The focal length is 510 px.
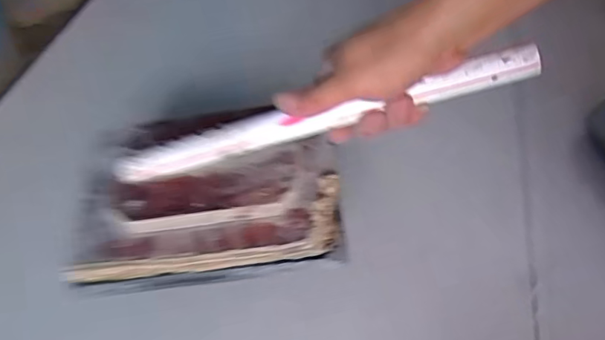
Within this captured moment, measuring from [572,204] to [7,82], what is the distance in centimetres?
71.9

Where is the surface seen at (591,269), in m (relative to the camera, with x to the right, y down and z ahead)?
(0.299, 0.102, 0.528)

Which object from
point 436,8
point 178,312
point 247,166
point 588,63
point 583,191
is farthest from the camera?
point 588,63

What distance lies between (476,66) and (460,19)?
1.78 inches

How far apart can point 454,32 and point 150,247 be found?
273 millimetres

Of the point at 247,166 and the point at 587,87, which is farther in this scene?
the point at 587,87

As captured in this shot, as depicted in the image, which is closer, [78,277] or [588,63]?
[78,277]

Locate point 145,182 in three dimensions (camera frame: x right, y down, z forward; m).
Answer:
(-0.127, 0.010, 0.412)

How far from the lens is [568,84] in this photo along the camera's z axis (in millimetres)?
936

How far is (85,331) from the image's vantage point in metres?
0.46

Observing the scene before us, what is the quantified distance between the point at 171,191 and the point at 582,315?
0.41 meters

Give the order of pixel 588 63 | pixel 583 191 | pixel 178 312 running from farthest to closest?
1. pixel 588 63
2. pixel 583 191
3. pixel 178 312

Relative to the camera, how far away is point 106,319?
471 mm

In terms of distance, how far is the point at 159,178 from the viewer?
0.41 metres

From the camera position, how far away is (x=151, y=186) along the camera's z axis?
41.1cm

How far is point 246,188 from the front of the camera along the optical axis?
1.310 ft

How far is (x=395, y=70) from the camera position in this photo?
1.127 feet

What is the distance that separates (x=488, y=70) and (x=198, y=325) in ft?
1.12

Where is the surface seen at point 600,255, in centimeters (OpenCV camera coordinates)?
(31.2, 8.9, 53.5)

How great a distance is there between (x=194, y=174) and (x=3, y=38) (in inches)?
16.60

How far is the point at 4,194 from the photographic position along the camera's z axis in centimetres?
54.7

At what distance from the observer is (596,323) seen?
494 mm

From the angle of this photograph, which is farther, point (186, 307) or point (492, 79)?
point (186, 307)
